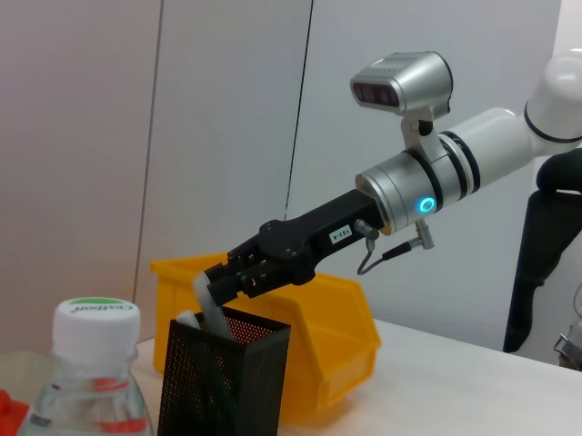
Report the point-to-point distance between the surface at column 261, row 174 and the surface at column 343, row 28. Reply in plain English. Straight-line distance, the surface at column 261, row 174 to the surface at column 343, row 28: 293 mm.
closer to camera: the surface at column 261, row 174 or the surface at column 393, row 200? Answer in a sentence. Between the surface at column 393, row 200 and the surface at column 261, row 174, the nearer to the camera turns out to be the surface at column 393, row 200.
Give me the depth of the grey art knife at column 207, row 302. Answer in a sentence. From the lens, the grey art knife at column 207, row 302 is about 445 mm away.
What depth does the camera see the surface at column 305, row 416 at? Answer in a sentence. From the viewpoint of this photo, the surface at column 305, row 416 is 510 mm away.
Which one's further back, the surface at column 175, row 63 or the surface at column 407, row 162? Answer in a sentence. In terms of distance to the camera, between the surface at column 175, row 63 and the surface at column 407, row 162 the larger belongs to the surface at column 175, row 63.
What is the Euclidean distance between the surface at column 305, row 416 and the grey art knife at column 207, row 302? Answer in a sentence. The vector from the surface at column 305, row 416 to the grey art knife at column 207, row 302 has a length of 153 mm.
